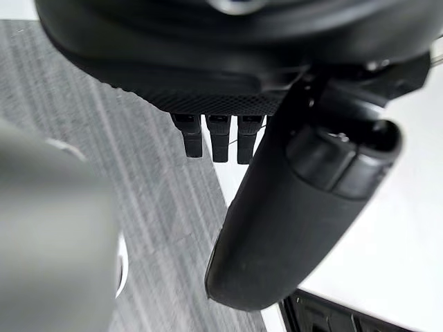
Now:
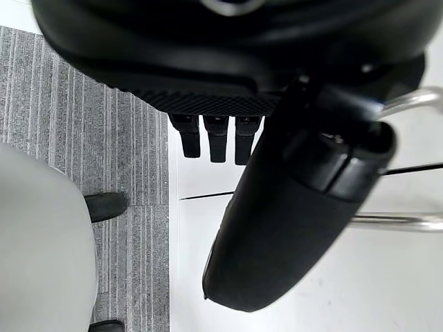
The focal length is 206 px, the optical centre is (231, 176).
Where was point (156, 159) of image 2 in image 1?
hidden
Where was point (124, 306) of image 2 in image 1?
[205, 239]
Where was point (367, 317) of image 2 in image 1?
[424, 126]
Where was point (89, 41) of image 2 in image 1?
on the gripper
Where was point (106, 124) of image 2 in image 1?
hidden
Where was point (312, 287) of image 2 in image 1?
hidden
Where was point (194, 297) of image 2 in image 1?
hidden
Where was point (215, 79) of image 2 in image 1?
on the gripper
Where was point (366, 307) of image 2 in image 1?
[422, 121]
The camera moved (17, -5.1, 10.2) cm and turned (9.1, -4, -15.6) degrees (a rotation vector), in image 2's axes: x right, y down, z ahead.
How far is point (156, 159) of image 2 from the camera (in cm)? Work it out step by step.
Match in image 1: hidden, so can't triangulate
Depth by eye ≈ 60.6 cm
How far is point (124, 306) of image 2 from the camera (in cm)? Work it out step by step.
Match in image 1: (205, 239)
Lens distortion: small
Corrected for the turn = (205, 239) rotated by (-9.1, 4, 15.6) degrees = (197, 268)
Disparity in x = 197 - 124 = 73 px
Pixels from centre = 197 - 231 = -34 px
Depth = (focal length * move right - pixels from centre * move ahead) / disparity = (206 * 17 - (-34) * 10.2) / 73 = (3502 - (-346.8)) / 73 = 3848.8 / 73 = 52.7 cm
